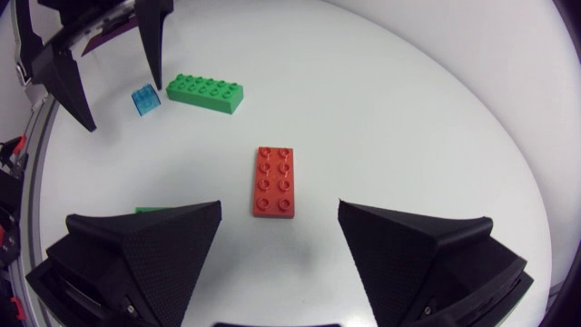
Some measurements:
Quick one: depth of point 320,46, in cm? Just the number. 34
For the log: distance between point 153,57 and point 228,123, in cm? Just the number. 11
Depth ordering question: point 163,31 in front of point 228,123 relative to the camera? no
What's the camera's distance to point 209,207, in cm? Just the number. 9
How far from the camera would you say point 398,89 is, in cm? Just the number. 29
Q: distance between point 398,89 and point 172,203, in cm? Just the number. 34
